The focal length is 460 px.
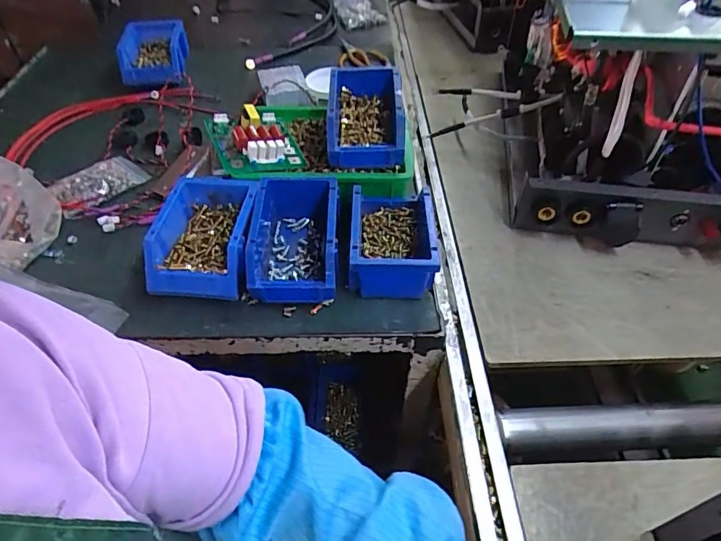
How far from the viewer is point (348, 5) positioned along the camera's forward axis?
3.922ft

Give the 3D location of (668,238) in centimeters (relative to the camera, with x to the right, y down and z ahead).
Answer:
(42.9, -4.5, 64.0)

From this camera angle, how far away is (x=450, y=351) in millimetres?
539

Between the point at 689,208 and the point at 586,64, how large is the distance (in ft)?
0.780

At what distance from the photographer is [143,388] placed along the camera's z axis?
25.0 centimetres

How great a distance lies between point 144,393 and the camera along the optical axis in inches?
9.81

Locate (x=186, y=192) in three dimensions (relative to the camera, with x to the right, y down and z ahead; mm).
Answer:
(-226, -101, 599)

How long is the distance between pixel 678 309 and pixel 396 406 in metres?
0.523

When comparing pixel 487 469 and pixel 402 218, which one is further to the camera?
pixel 402 218

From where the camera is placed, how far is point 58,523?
181mm

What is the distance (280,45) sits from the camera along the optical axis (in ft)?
3.359

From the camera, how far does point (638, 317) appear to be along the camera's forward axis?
567 mm

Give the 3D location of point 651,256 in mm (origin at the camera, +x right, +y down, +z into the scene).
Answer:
(402, -20, 633)

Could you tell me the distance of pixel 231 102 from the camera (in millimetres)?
949

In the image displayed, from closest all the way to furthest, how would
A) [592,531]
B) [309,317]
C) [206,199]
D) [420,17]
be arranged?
[592,531]
[309,317]
[206,199]
[420,17]

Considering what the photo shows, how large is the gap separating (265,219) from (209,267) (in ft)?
0.390

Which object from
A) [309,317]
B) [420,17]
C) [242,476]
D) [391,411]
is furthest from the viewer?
[420,17]

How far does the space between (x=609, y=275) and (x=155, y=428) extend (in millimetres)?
582

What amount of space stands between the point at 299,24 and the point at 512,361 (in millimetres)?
1058

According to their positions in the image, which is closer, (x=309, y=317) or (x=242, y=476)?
(x=242, y=476)

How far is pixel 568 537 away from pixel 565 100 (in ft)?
1.965

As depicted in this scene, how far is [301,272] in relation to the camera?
0.581 m

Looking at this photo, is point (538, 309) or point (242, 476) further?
point (538, 309)
